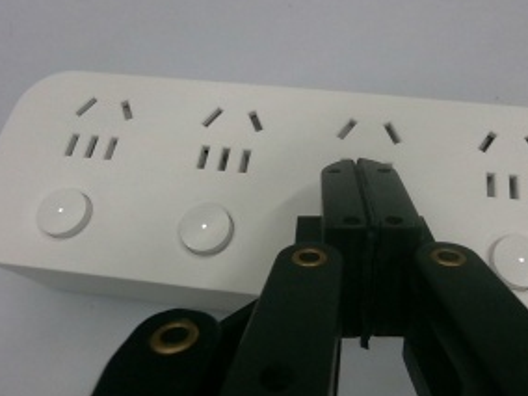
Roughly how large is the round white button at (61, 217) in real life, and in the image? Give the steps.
Real size ≈ 1.4 cm
Opposite edges: (52, 237), (75, 191)
Apparent size = sqrt((75 - 52)^2 + (237 - 191)^2) = 51 px
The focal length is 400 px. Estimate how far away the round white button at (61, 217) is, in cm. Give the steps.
Depth = focal length * real size / apparent size = 400 * 1.4 / 51 = 11.0 cm
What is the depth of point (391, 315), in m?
0.085
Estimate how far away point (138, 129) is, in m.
0.124
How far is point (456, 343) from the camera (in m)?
0.061
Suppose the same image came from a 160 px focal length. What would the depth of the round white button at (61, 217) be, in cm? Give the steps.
Depth = focal length * real size / apparent size = 160 * 1.4 / 51 = 4.4 cm
